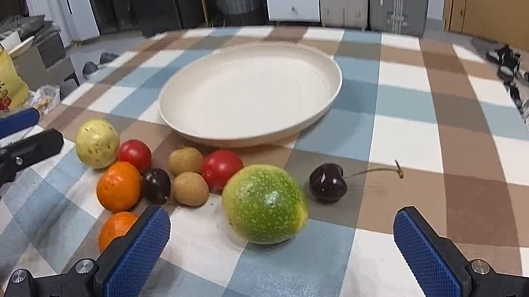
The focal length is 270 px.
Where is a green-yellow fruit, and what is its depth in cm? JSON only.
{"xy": [265, 204], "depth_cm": 16.3}
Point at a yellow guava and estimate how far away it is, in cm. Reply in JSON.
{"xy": [97, 143], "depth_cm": 23.9}
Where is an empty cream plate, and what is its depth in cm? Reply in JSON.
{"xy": [251, 93], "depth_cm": 35.8}
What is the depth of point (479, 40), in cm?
226.4
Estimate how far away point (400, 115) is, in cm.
29.9
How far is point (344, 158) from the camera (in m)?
0.257
